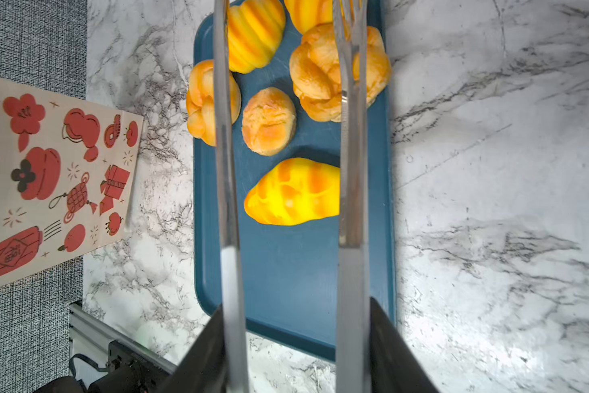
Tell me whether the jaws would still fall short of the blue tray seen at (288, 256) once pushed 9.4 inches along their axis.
nope
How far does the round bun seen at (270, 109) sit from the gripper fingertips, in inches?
8.2
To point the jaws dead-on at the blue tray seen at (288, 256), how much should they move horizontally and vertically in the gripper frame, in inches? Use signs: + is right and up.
-0.4, -5.2
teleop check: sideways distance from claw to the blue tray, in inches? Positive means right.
-0.4
